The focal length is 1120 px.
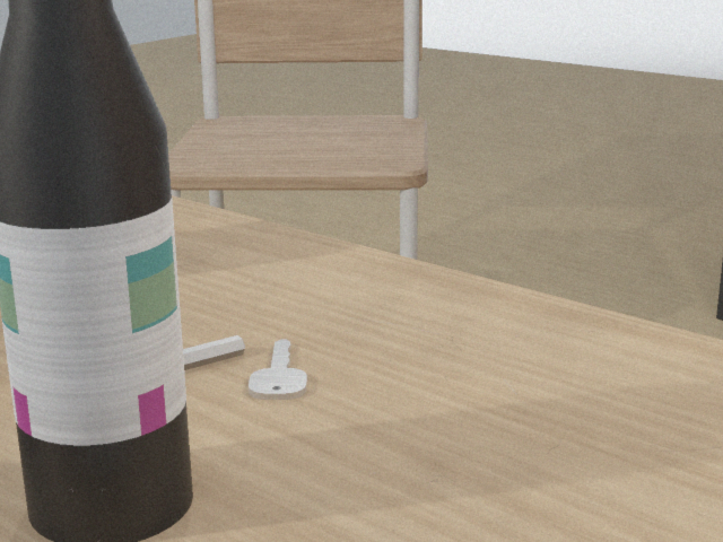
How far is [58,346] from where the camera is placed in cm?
35.3

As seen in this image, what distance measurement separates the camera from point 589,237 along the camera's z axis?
286.3cm

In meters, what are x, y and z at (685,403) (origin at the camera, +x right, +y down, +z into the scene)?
(0.137, 0.056, 0.478)

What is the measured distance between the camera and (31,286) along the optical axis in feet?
1.141

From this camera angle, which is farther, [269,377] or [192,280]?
[192,280]

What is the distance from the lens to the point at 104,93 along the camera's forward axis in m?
0.336

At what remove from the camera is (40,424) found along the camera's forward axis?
0.366 m

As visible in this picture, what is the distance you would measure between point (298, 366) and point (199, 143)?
4.798 feet

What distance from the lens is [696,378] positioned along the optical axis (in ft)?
1.641

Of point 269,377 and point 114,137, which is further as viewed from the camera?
point 269,377

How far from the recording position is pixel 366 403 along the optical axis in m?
0.479

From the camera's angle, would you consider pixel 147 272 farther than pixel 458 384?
No

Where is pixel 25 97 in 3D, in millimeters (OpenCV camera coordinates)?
(-101, -52, 332)

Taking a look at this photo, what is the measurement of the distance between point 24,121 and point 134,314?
0.230ft

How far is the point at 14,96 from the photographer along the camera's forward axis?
0.334 m

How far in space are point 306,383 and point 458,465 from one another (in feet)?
0.305

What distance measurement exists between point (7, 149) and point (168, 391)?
0.098m

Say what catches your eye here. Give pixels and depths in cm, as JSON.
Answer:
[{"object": "key", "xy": [278, 377], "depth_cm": 49.7}]
